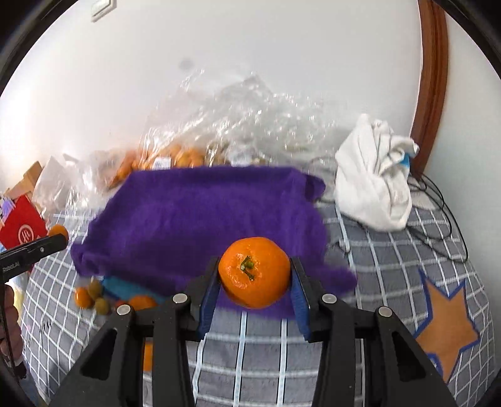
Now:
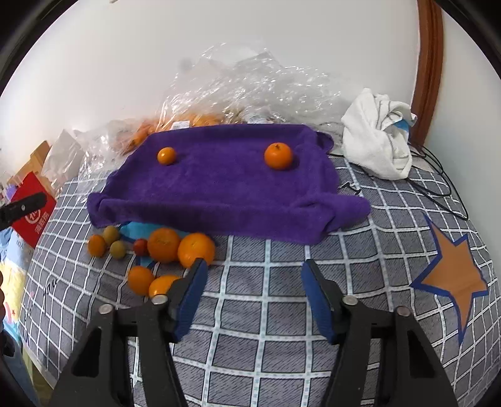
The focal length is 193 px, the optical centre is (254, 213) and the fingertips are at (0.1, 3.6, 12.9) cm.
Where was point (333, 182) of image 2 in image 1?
[320, 244]
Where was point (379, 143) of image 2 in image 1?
[376, 193]
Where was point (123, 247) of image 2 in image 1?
[106, 305]
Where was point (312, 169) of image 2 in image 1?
[298, 229]
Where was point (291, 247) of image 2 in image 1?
[267, 321]
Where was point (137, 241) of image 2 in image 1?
[119, 298]
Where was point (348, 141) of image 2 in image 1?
[342, 186]
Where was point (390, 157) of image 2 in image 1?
[388, 207]
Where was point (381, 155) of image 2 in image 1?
[378, 207]
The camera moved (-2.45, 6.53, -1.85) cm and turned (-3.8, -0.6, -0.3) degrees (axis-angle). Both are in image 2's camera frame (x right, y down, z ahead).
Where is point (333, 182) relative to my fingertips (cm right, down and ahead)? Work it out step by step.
In image 1: (320, 244)
Lens distortion: too large to triangulate
Depth by eye: about 24.1 cm
Right of the camera: about 10.7 cm
Down from the camera: about -4.2 cm
From the fingertips = (right, down, depth) - fingertips = (10.7, -4.2, 24.1) - (0.1, 3.6, 12.9) = (10.6, -7.8, 11.2) cm
Between the fingers? no
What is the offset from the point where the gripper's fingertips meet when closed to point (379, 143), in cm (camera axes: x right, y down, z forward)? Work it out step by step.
In image 1: (376, 193)
Lens distortion: too large to triangulate
Depth by eye: about 22.9 cm
Right of the camera: about 18.7 cm
Down from the camera: about -10.3 cm
From the fingertips = (right, down, depth) - fingertips = (18.7, -10.3, 22.9) - (0.1, 3.6, 12.9) = (18.6, -13.9, 10.0) cm
Between the fingers? no
